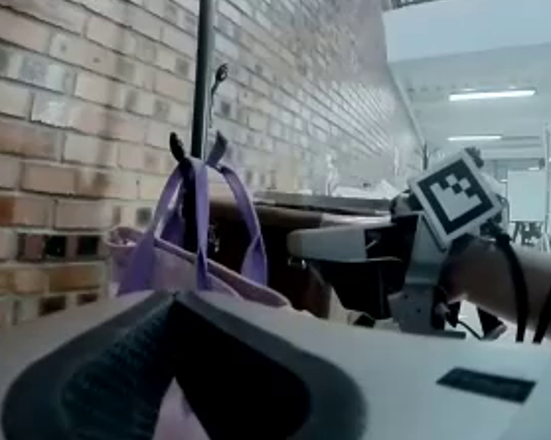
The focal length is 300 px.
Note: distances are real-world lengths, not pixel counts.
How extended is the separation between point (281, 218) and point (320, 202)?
0.994 feet

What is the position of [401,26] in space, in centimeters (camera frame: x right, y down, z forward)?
(162.6, -212.6, 309.6)

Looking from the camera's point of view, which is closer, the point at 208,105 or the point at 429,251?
the point at 429,251

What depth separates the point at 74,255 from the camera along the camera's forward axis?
49.1 centimetres

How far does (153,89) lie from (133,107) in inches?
2.79

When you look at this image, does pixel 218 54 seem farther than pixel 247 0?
No

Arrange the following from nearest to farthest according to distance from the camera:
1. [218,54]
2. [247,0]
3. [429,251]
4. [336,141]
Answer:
[429,251] < [218,54] < [247,0] < [336,141]

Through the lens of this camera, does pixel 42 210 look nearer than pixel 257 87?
Yes

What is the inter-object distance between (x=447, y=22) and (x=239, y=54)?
11.174ft

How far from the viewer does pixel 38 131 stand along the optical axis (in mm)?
381

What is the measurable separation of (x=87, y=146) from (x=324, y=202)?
59.9 cm

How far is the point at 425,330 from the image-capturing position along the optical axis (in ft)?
0.935

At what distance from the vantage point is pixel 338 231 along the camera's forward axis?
0.297 meters

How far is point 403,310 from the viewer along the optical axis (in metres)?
0.284

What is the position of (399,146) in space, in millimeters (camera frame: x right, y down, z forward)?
(1674, -894, 3970)

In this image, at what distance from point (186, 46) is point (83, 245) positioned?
0.543 m

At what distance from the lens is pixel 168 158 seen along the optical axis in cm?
65.6

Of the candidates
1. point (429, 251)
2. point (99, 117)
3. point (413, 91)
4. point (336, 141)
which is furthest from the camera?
point (413, 91)

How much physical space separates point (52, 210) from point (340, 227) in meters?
0.470

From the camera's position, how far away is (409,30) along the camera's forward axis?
10.079ft

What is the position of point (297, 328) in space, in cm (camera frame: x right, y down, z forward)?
(0.7, 3.3, 9.6)

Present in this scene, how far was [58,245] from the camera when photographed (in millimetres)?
459

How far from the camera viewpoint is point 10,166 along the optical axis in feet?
1.160
